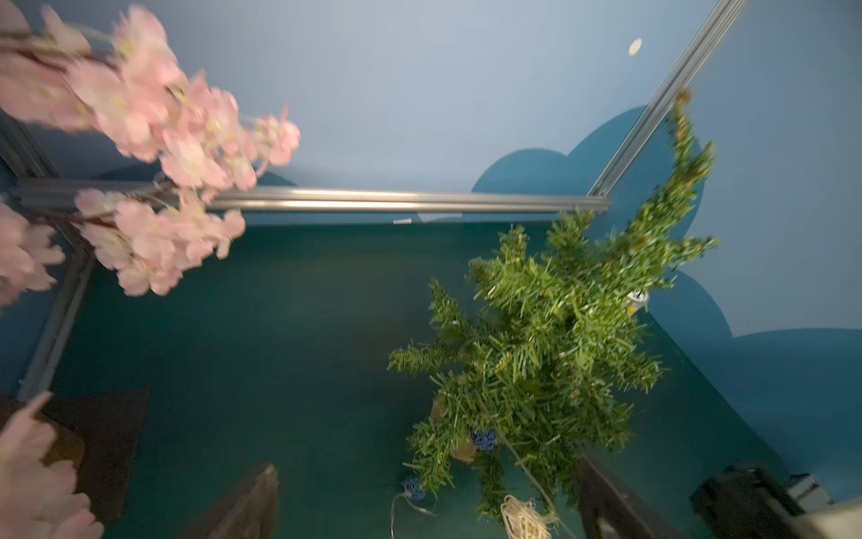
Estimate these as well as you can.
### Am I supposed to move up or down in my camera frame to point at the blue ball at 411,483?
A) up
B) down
B) down

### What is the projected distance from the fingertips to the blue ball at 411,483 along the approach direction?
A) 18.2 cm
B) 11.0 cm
A) 18.2 cm

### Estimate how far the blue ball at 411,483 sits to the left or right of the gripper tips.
1.8 cm to the left

